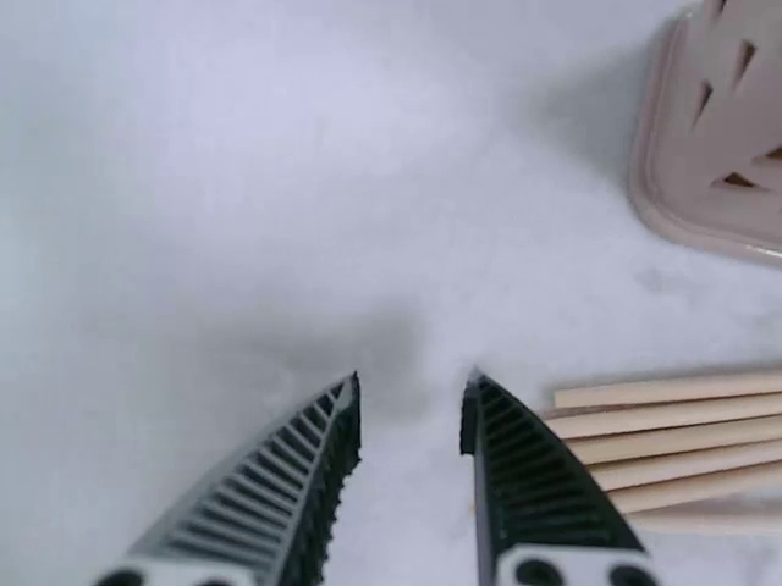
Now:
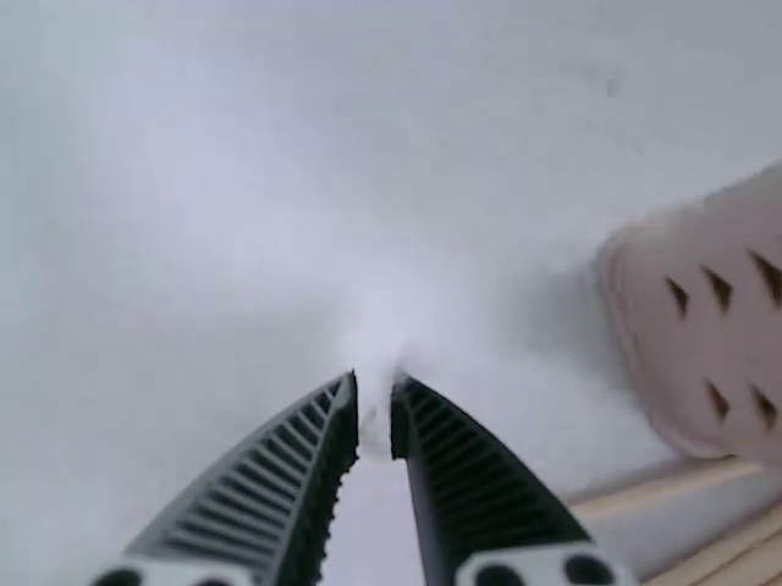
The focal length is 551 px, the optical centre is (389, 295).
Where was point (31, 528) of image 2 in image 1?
[112, 424]
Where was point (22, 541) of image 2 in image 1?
[102, 438]
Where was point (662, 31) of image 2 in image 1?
out of view
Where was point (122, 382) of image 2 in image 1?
[216, 278]
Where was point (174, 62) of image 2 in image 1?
out of view
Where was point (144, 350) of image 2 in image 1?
[240, 246]
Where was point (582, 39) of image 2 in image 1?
out of view
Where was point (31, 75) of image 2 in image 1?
out of view
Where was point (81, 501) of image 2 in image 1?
[167, 398]
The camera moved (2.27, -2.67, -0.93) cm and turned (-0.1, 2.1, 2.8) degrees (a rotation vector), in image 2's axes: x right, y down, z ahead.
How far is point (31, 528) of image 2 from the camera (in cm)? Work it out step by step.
In image 1: (112, 424)
Lens distortion: small
Without the rotation = (112, 424) rotated by (0.1, -2.1, -2.8) degrees = (93, 440)
Shift in y = 440 - 528 = -88 px
Pixels from centre = 440 - 295 = 145 px
Depth = (focal length · move down - pixels from centre · move ahead) / shift = (551 · (-2.67) - 145 · (-0.93)) / (-88) = (-1471.17 - (-134.85)) / (-88) = -1336.32 / (-88) = 15.2 cm
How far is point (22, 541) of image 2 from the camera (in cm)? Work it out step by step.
In image 1: (102, 438)
Lens distortion: small
Without the rotation = (102, 438) rotated by (0.1, -2.1, -2.8) degrees = (83, 454)
Shift in y = 454 - 541 = -87 px
Pixels from centre = 454 - 295 = 159 px
Depth = (focal length · move down - pixels from centre · move ahead) / shift = (551 · (-2.67) - 159 · (-0.93)) / (-87) = (-1471.17 - (-147.87)) / (-87) = -1323.3 / (-87) = 15.2 cm
